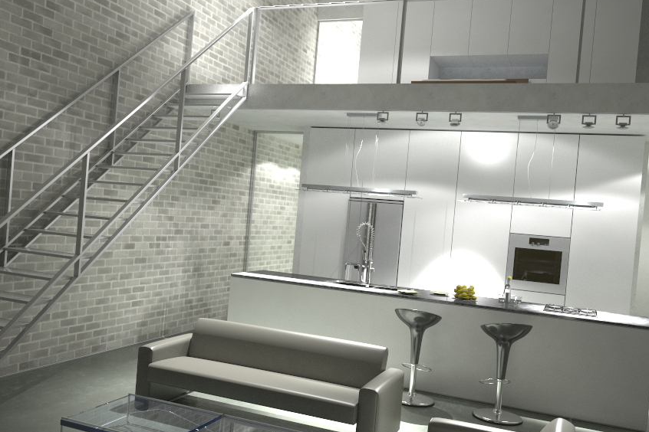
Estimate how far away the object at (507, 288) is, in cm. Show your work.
Edges: (508, 276), (506, 303)
Actual size ≈ 29.3 cm
Size in pixels = sqrt((508 - 506)^2 + (303 - 276)^2) = 27 px
Focal length ≈ 680 px
Distance = focal length * actual size / size in pixels = 680 * 29.3 / 27 = 737.9 cm
